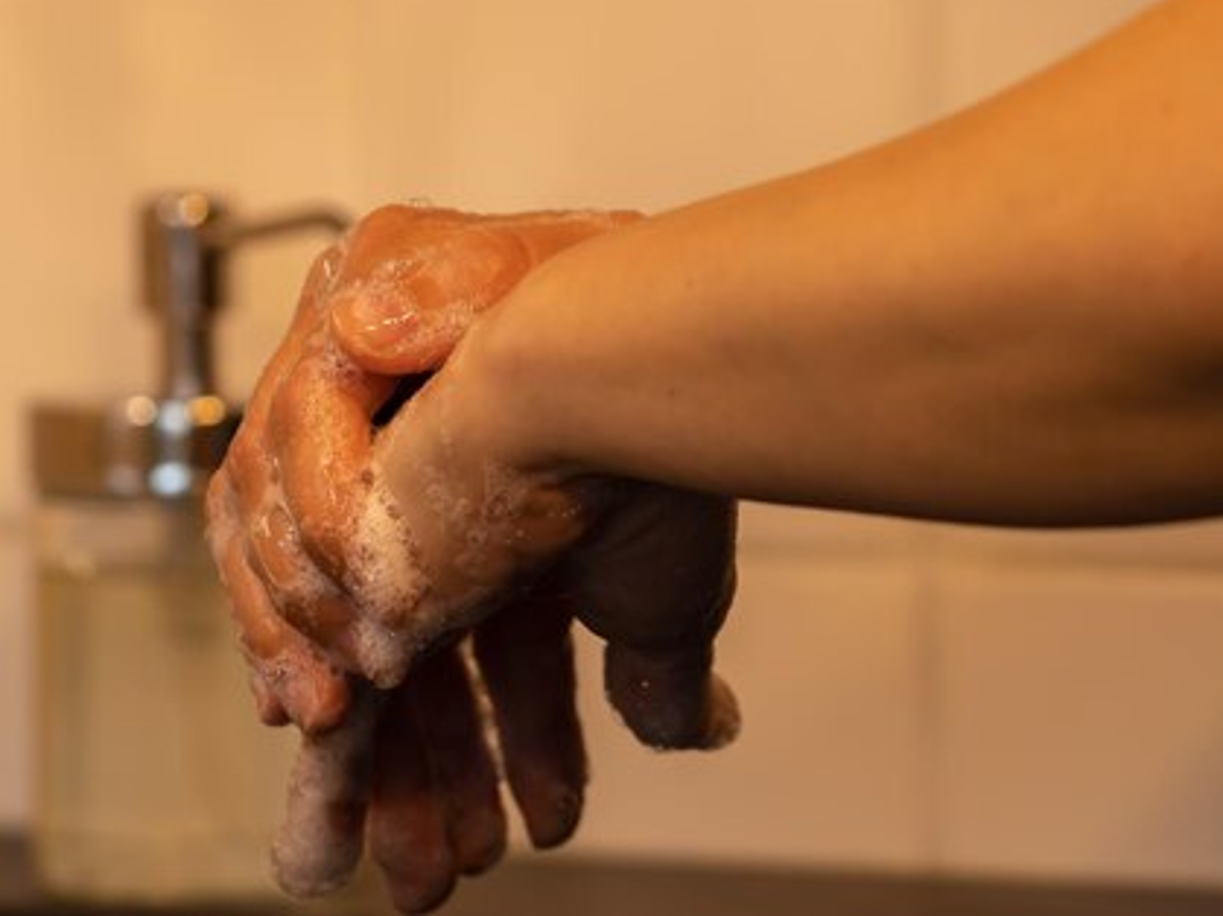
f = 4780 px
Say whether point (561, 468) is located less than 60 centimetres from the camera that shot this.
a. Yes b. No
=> b. No
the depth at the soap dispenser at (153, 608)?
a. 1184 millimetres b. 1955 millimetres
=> a. 1184 millimetres
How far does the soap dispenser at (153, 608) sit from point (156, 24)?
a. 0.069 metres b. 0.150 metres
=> b. 0.150 metres
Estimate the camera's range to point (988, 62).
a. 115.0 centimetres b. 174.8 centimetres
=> a. 115.0 centimetres
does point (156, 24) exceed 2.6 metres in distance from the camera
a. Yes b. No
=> b. No
